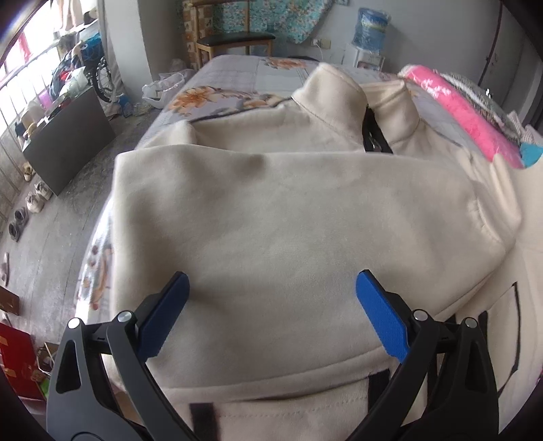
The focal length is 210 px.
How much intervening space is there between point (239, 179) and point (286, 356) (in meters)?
0.12

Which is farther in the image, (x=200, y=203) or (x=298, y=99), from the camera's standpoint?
(x=298, y=99)

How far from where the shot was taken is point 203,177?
145 millimetres

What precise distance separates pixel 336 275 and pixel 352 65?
1.79 m

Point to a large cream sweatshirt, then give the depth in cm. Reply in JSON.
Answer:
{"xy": [288, 210], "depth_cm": 14.4}

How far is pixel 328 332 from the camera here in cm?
9.8

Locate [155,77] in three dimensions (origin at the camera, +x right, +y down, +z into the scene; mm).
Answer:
(-814, -960, 1037)

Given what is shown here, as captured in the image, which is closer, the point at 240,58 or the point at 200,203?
the point at 200,203

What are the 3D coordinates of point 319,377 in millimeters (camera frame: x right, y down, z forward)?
(25, 85, 84)

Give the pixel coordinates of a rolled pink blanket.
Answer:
(468, 115)

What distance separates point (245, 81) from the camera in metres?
0.29

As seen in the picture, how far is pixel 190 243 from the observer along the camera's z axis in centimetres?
12.2

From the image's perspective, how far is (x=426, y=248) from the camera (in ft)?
0.42

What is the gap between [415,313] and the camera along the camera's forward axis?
0.06 metres

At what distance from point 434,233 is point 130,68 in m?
1.72

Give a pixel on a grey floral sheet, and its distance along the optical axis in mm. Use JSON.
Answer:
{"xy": [217, 88], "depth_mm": 269}

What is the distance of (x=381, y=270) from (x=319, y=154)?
0.11 m

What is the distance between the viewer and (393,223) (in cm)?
13.9

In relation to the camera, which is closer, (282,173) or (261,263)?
(261,263)

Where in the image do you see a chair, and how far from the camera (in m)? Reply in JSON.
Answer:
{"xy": [237, 40], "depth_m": 0.812}

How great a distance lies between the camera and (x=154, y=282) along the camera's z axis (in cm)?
10.3
